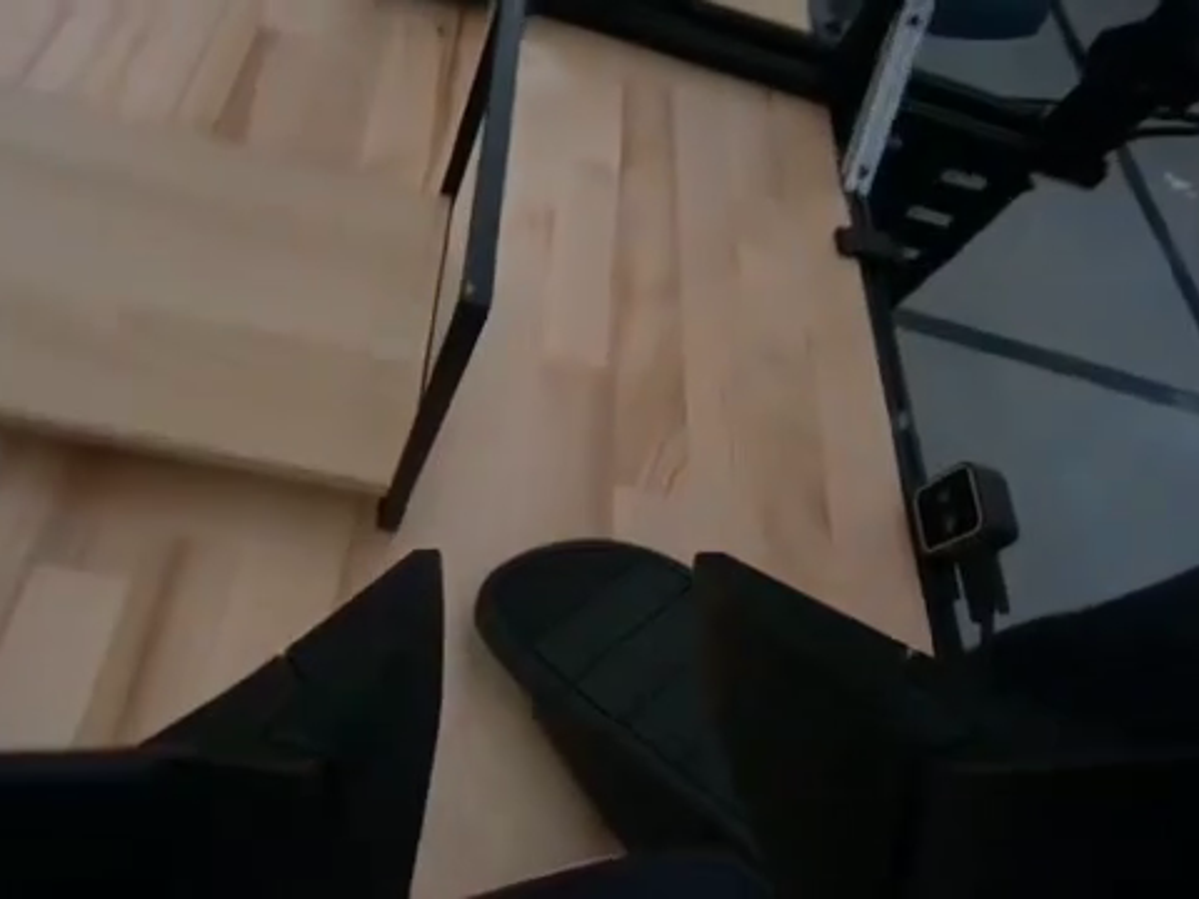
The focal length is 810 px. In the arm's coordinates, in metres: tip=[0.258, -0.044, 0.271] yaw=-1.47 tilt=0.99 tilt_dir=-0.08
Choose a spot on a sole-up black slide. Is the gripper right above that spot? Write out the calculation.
Sole-up black slide: at (588, 623)
Going straight down, the gripper lands at: (345, 883)
Offset right in the picture: about 0.092 m
Offset up in the picture: about 0.102 m
Picture right, in the arm's axes = (cos(yaw), sin(yaw)) = (cos(-1.47), sin(-1.47)) = (0.101, -0.995)
Picture up, in the arm's axes = (-sin(yaw), cos(yaw)) = (0.995, 0.101)
Move = offset right * picture right + offset up * picture up = 0.092 * (0.101, -0.995) + 0.102 * (0.995, 0.101) = (0.111, -0.081) m
Target = tip + move = (0.258, -0.044) + (0.111, -0.081) = (0.369, -0.125) m
Distance to move = sqrt(0.111^2 + (-0.081)^2) = 0.137 m
Lined up (within 0.02 m)? 0.137 >= 0.02, so no
